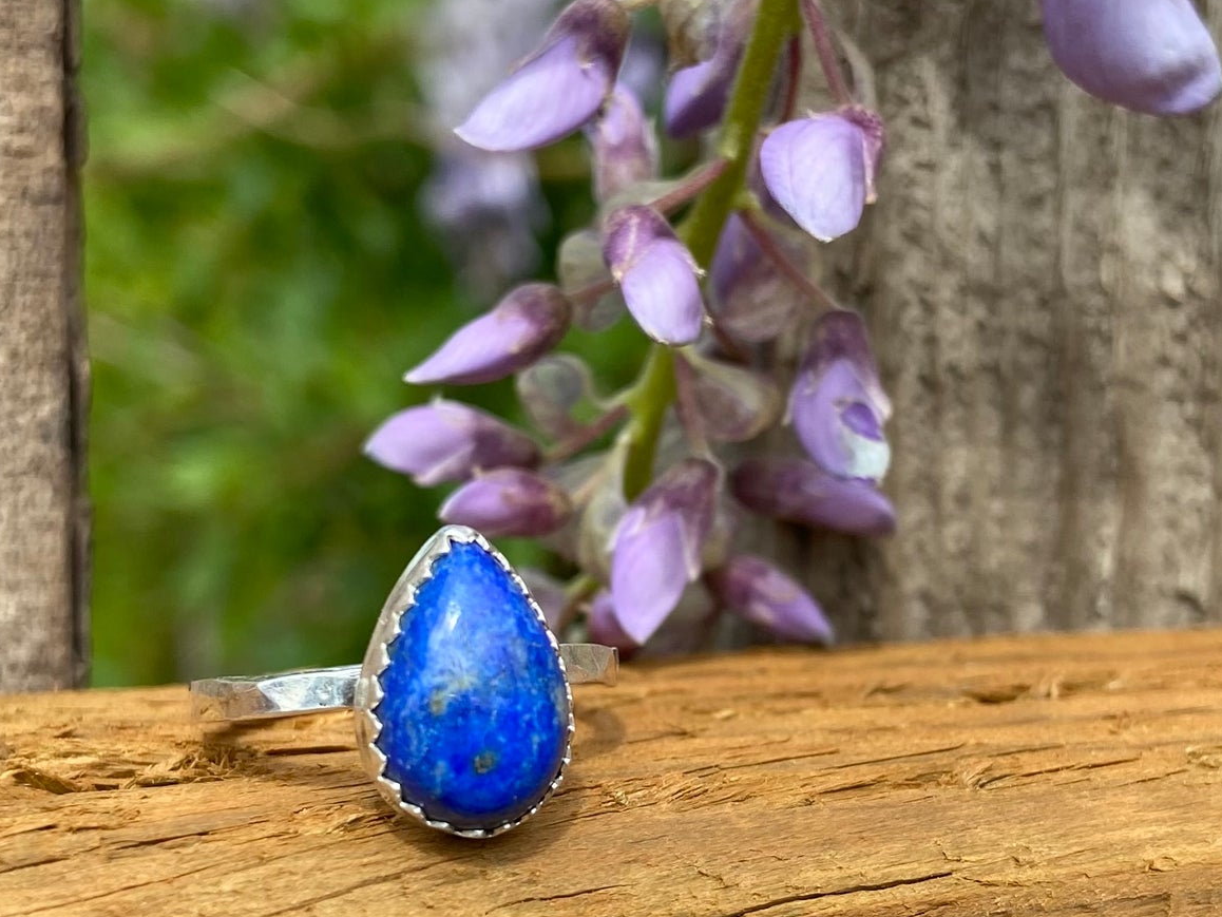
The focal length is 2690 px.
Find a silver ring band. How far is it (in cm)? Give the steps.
Location: (344, 689)
Edge pixels: (197, 705), (615, 662)
Size in the image = sqrt((615 - 197)^2 + (705 - 662)^2) = 420 px
Physical size: about 2.1 cm
Depth = focal length * physical size / size in the image = 2690 * 2.1 / 420 = 13.4 cm
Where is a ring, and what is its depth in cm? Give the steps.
Location: (444, 694)
Edge pixels: (194, 700), (612, 672)
Size in the image = sqrt((612 - 194)^2 + (700 - 672)^2) = 419 px
Physical size: about 2.0 cm
Depth = focal length * physical size / size in the image = 2690 * 2.0 / 419 = 12.8 cm
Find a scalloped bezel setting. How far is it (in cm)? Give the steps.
Location: (384, 658)
Edge pixels: (434, 534), (458, 835)
Size in the image = sqrt((458 - 434)^2 + (835 - 534)^2) = 302 px
Physical size: about 1.4 cm
Depth = focal length * physical size / size in the image = 2690 * 1.4 / 302 = 12.5 cm
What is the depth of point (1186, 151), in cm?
16.8
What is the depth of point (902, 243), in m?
0.169
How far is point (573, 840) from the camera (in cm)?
12.9
